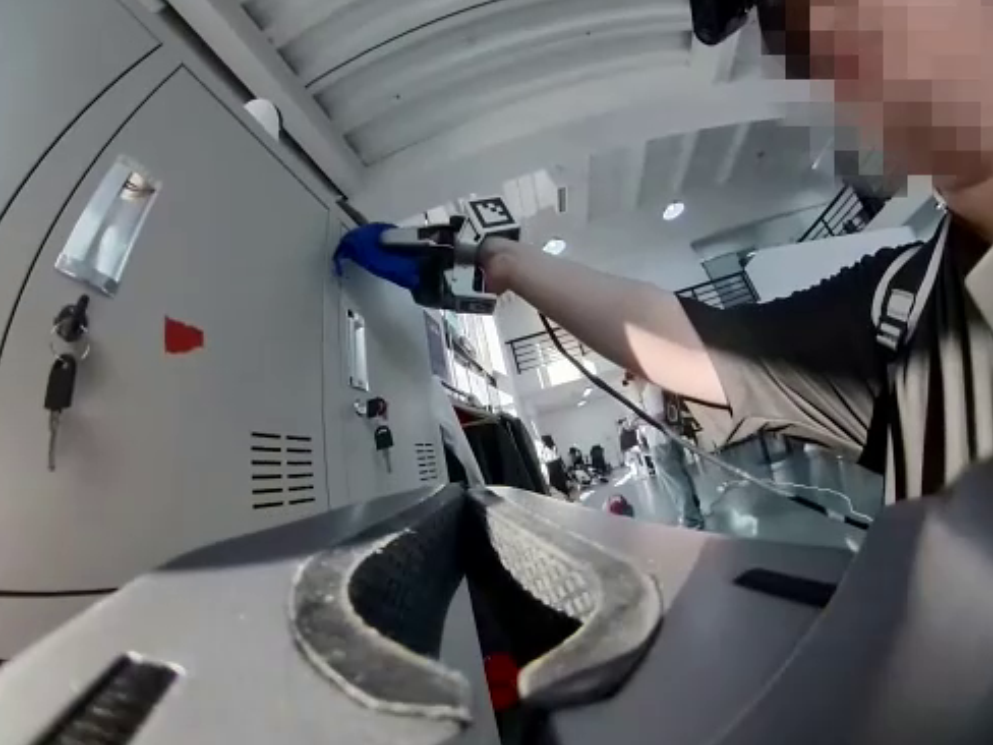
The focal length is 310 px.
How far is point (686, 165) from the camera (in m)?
4.152
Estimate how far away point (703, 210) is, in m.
5.110
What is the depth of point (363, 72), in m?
1.020
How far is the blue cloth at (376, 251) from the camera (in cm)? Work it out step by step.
Physical size ≈ 11.0 cm
Endpoints: (338, 244), (416, 260)
Size in the image = √((416 − 338)² + (260 − 244)²) = 80 px
Depth = focal length × physical size ÷ size in the image = 310 × 11.0 ÷ 80 = 42.6 cm
